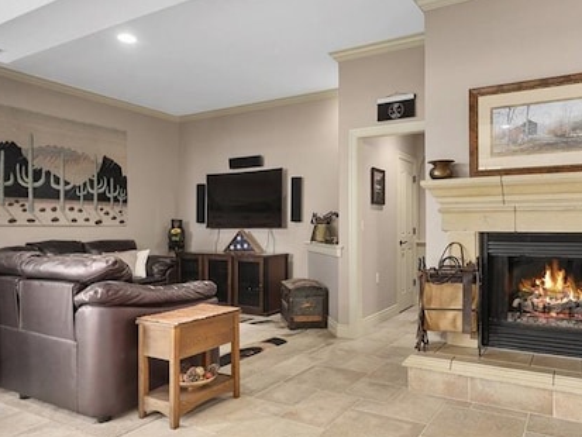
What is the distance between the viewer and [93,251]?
18.4ft

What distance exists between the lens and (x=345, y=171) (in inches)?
172

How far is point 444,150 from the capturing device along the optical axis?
123 inches

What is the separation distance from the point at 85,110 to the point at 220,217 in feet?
7.19

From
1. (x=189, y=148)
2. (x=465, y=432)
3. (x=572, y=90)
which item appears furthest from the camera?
(x=189, y=148)

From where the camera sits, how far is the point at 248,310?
5.60 meters

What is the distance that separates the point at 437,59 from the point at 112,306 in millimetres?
2776

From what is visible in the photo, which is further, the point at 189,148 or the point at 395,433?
the point at 189,148

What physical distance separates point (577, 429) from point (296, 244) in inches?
160

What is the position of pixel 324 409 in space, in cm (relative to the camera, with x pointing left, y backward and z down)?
(-21, -257, 116)

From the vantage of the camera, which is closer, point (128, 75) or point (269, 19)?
point (269, 19)

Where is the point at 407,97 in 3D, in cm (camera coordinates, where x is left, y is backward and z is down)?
(-109, -388, -111)

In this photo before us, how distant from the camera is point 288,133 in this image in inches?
233

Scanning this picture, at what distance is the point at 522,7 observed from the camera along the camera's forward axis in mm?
2812

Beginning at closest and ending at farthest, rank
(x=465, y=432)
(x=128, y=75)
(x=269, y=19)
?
(x=465, y=432), (x=269, y=19), (x=128, y=75)

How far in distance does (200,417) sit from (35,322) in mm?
1188

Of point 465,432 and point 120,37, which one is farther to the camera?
point 120,37

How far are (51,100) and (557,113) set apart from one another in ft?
18.1

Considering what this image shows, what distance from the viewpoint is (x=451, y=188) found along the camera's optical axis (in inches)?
114

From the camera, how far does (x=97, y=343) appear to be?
2.51 meters

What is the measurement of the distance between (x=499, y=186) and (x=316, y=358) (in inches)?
80.0

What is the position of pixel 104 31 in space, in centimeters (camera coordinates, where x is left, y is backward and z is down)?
(162, -406, -165)

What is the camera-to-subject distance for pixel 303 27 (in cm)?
375
